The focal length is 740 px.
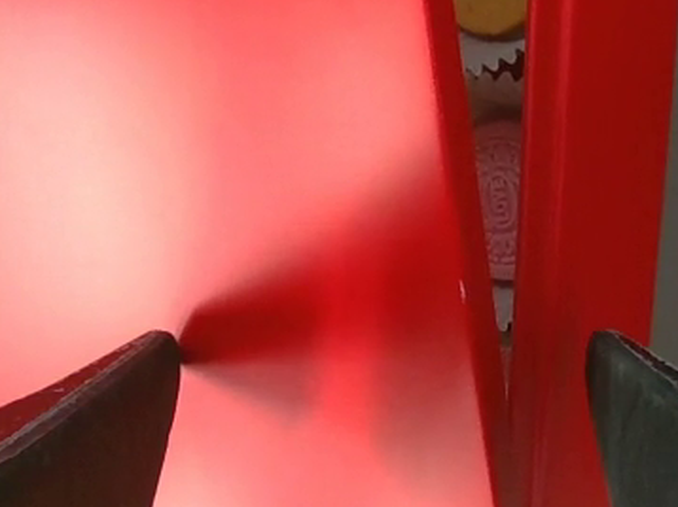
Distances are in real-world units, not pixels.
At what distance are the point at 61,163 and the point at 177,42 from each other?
0.040 metres

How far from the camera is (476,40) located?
0.649ft

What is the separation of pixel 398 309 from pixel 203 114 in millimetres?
49

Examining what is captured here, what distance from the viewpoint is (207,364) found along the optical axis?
0.500 feet

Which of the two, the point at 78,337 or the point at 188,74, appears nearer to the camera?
the point at 188,74

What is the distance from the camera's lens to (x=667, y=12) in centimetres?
16.0

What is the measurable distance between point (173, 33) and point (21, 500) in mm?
81

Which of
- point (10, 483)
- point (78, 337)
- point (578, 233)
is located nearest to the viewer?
point (10, 483)

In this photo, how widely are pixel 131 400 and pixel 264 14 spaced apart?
0.219 feet

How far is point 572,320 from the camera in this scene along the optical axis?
0.144 meters

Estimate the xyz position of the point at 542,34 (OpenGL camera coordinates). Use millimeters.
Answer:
(36, 39, -128)

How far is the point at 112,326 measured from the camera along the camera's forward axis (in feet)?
0.531

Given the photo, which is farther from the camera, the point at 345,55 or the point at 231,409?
the point at 231,409

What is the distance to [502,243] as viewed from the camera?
0.191 m

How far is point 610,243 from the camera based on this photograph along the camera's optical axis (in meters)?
0.153

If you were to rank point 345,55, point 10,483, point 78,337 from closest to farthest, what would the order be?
point 10,483, point 345,55, point 78,337

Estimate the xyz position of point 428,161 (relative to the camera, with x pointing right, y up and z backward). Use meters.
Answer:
(0.014, 0.014, -0.116)

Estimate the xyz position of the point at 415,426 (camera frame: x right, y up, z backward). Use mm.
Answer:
(14, -31, -133)

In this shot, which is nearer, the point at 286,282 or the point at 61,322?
the point at 286,282

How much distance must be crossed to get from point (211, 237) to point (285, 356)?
26 millimetres

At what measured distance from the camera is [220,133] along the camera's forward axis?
0.134 metres

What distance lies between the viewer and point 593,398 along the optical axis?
141 millimetres
